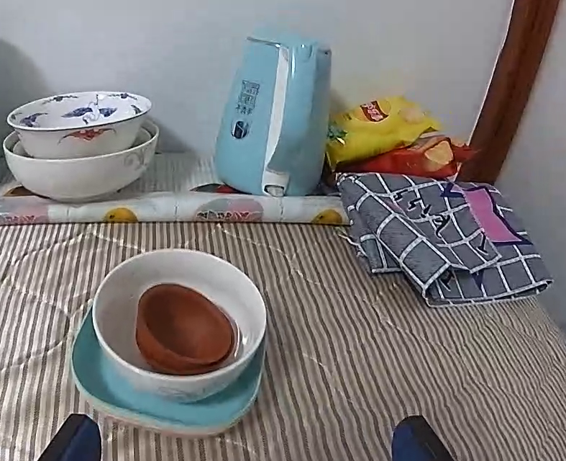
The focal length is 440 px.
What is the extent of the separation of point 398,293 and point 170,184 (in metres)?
0.32

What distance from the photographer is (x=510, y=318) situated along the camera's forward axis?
0.49 meters

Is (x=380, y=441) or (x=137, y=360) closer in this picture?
(x=137, y=360)

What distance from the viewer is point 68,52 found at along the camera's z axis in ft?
1.74

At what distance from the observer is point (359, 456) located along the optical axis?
0.997 feet

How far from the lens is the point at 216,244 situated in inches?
19.04

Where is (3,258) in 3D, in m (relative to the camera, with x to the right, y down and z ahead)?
(-0.293, 0.019, 0.401)

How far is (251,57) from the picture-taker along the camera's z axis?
50.9 cm

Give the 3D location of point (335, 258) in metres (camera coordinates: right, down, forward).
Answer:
(0.061, 0.031, 0.508)

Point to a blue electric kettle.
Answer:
(277,111)

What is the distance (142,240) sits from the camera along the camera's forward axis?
464mm

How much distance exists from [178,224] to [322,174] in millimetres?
234

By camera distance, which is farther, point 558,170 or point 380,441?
point 558,170

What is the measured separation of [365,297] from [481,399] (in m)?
0.16

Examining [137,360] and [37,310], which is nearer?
[137,360]

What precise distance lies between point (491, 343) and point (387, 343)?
0.14 m

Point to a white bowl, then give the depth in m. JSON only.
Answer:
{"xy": [224, 306], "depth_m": 0.331}

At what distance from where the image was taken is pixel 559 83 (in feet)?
2.02

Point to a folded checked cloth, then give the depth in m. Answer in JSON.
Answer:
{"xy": [446, 235], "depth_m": 0.531}

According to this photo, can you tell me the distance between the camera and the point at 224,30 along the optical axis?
1.908ft
